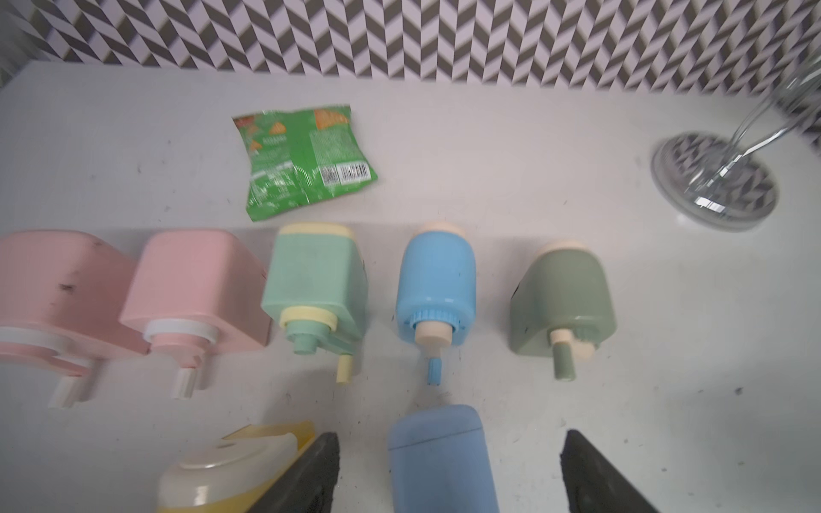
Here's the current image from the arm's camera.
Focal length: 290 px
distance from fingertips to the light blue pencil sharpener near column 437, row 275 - 10.8 centimetres
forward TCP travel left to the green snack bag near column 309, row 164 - 24.2 centimetres
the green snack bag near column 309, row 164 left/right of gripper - Left
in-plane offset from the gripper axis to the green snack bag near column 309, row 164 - Left by 12.5 centimetres / up by 5.0 centimetres
